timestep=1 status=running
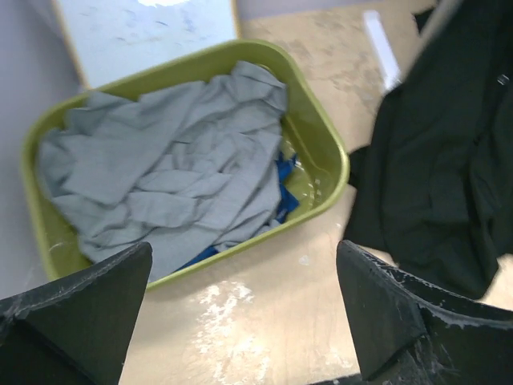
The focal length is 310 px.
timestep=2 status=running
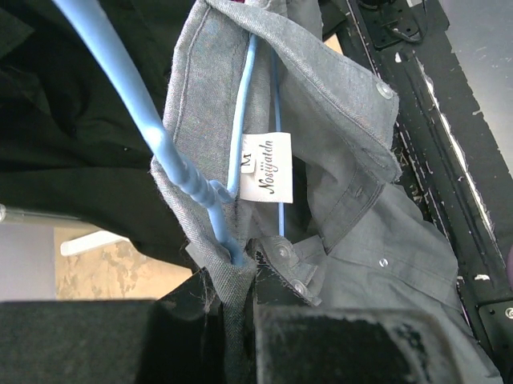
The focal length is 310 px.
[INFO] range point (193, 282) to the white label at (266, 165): 6.1 centimeters
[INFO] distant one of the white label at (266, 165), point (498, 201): Point (498, 201)
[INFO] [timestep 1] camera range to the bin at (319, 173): 48.3 centimeters
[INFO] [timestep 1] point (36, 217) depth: 37.5 centimeters
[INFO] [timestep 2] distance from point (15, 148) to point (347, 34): 55.5 centimeters
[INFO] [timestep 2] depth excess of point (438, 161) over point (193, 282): 36.0 centimeters
